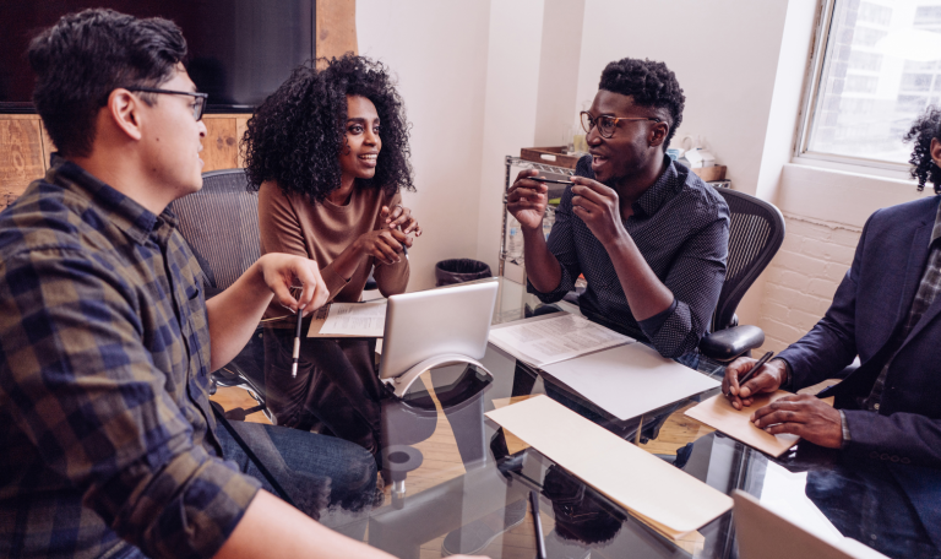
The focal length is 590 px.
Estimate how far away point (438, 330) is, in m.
1.195
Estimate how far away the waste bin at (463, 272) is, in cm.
361.7
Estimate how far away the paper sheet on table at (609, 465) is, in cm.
91.5
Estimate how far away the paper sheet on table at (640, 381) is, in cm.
122.5
